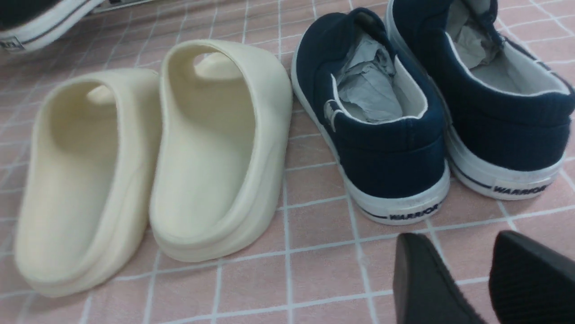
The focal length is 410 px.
> How far is the paper stuffing at column 368, row 81 from me, looking through this camera?
12.9 inches
> Can you tell how far pixel column 281, row 22 is from the camera?
21.4 inches
> Compare pixel column 473, row 254 with pixel column 556, row 67: which one is closer to the camera?
pixel column 473, row 254
> Please compare pixel column 473, row 122 and pixel column 48, row 301 and say which is nearer to the camera.
pixel column 473, row 122
> Can you estimate how far pixel column 281, row 22 is from the paper stuffing at column 368, row 81?
10.2 inches
> I need the depth offset of pixel column 244, row 115 relative to pixel column 278, row 302, please.
4.7 inches
> Q: distance between pixel column 556, row 67 and pixel column 473, row 254?
8.4 inches
